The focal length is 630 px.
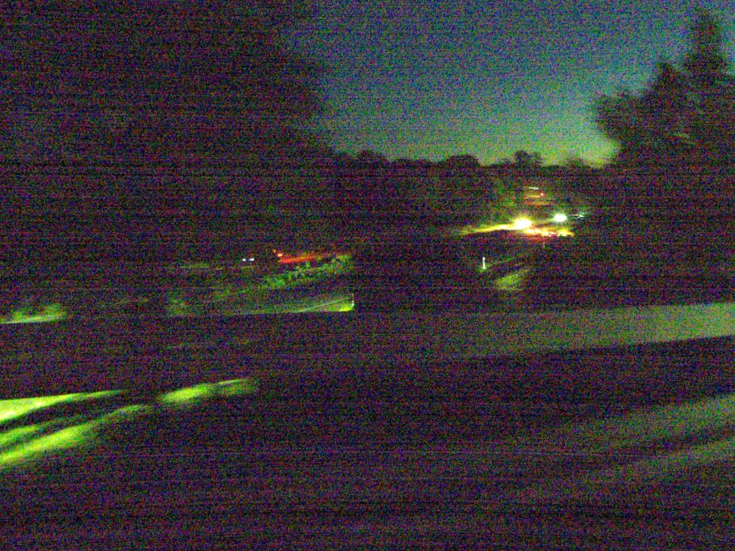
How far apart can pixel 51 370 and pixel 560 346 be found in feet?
66.1

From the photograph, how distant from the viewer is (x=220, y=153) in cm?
987

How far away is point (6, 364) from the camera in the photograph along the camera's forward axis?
27089 mm

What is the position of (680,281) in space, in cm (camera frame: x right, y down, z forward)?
(563, 11, 1126)

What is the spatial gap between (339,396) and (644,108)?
43.0 ft

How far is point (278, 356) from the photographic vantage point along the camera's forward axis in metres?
13.1

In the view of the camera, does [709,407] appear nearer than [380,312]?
Yes

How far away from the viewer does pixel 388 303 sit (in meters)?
22.2

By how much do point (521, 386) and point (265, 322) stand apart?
32921 mm

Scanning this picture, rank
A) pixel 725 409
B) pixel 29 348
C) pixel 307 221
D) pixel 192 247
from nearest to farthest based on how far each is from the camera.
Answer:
pixel 725 409 → pixel 307 221 → pixel 192 247 → pixel 29 348

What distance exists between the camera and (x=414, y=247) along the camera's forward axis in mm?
22402

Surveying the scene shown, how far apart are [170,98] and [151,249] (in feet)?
11.3

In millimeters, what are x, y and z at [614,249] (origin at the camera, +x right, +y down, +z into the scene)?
(4661, -477, 11813)

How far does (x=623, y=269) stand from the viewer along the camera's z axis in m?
12.1

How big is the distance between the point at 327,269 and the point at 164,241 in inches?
1737

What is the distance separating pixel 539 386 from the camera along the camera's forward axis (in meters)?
2.74

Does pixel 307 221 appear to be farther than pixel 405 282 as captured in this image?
No

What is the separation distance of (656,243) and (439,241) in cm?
1264

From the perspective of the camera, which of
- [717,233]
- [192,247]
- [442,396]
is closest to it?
[442,396]

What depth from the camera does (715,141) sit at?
35.1 ft

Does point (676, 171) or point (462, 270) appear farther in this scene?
point (462, 270)

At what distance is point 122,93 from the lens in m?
10.0

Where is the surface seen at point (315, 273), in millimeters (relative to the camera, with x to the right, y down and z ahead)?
(-4371, -160, 54208)
